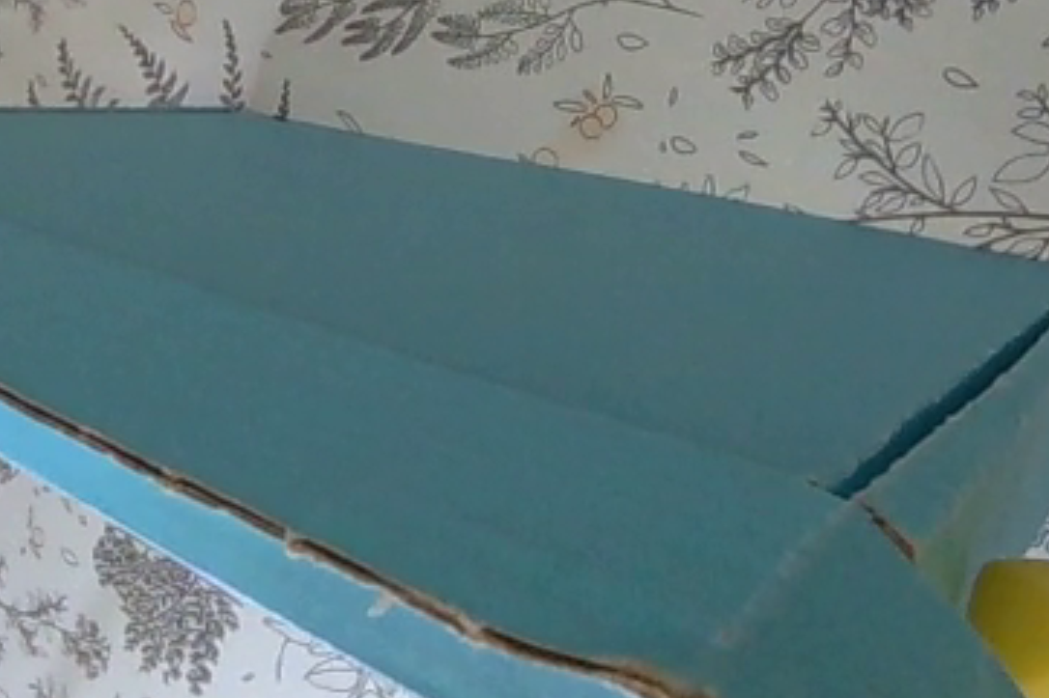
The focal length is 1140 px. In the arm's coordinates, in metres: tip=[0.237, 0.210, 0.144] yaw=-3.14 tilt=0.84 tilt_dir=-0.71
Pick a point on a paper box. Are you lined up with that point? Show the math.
Paper box: pixel (647, 473)
Spot straight below the gripper: (883, 430)
Offset right in the picture ≈ 0.024 m (measured parallel to the ground, though from here the point appears left of the landing spot)
Offset up in the picture ≈ 0.014 m (measured parallel to the ground, though from here the point appears below the landing spot)
Picture right, in the arm's axes = (cos(yaw), sin(yaw)) = (cos(-3.14), sin(-3.14)) = (-1.000, -0.002)
Picture up, in the arm's axes = (-sin(yaw), cos(yaw)) = (0.002, -1.000)
Move = offset right · picture right + offset up · picture up = 0.024 · (-1.000, -0.002) + 0.014 · (0.002, -1.000) = (-0.024, -0.014) m
Target = tip + move = (0.237, 0.210) + (-0.024, -0.014) = (0.213, 0.196) m
Distance to move = √((-0.024)² + (-0.014)²) = 0.028 m
Lined up (within 0.02 m)? 0.028 ≥ 0.02, so no
